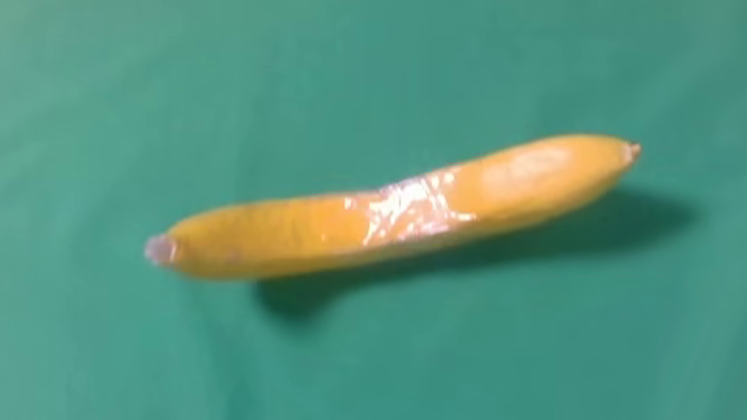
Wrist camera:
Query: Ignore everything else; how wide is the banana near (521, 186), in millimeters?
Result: approx. 28 mm
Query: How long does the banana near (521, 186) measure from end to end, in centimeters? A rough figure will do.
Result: approx. 18 cm
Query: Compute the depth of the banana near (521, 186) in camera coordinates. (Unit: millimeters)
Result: approx. 359 mm
